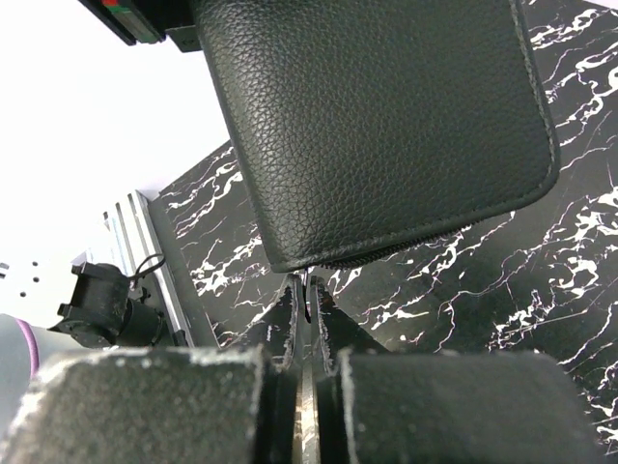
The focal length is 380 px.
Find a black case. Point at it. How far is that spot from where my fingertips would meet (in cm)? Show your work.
Where the fingertips would meet: at (308, 285), depth ≈ 14.9 cm
Black case: at (389, 123), depth ≈ 11.2 cm
Ahead = object depth − fingertip depth = 11.2 − 14.9 = -3.7 cm
Right of the fingertips ≈ 2.5 cm
Down from the fingertips ≈ -5.3 cm
Distance = √(ahead² + right² + down²) = √((-3.7)² + 2.5² + (-5.3)²) = 6.9 cm
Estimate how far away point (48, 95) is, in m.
0.558
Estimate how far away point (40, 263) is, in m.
0.396
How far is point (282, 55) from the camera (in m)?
0.115
